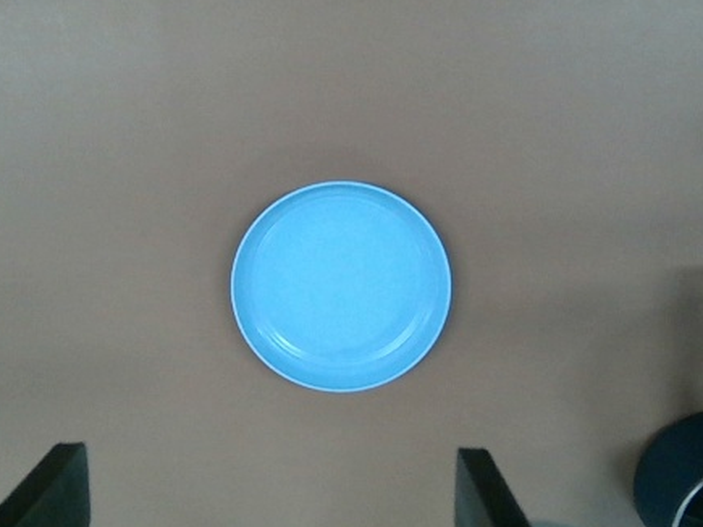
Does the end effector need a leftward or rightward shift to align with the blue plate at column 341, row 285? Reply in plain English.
Going by the photo, right.
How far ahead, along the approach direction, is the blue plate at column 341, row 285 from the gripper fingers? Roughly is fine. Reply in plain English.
41 centimeters along the approach axis.
